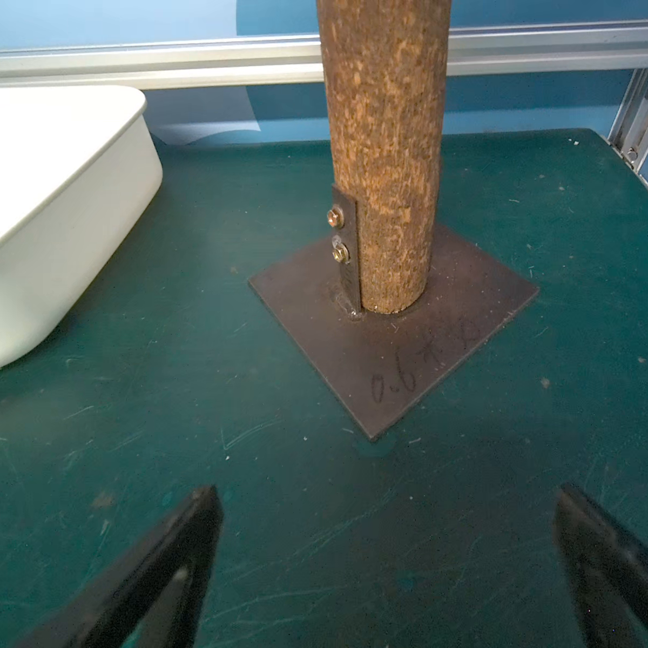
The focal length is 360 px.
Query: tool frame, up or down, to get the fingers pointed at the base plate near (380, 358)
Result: Down
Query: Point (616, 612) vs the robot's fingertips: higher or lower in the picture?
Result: Lower
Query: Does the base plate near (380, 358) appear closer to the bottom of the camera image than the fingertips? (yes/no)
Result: No
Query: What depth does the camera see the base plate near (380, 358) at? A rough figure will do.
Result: 220mm
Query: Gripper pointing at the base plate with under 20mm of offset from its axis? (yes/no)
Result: No
